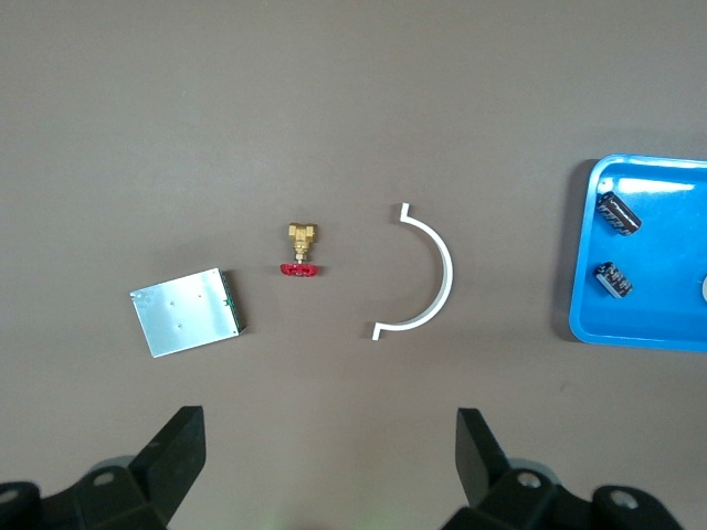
Could you estimate how far the tray located at x=663, y=253 is from the camera? Give it in inches. Round it. -> ~24in
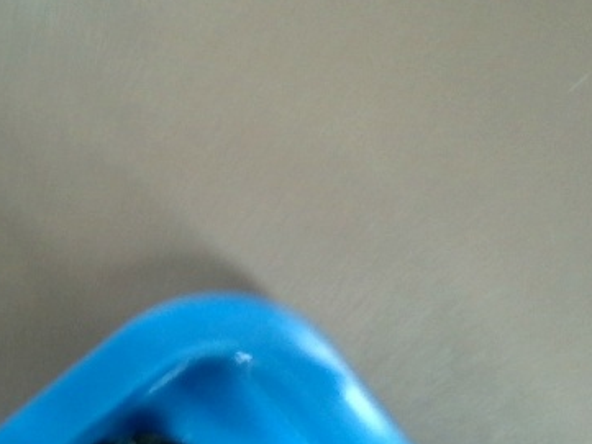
Could you estimate how far the surface at x=284, y=126 is from the camera? Give it in inches. Round it. -> ~7in
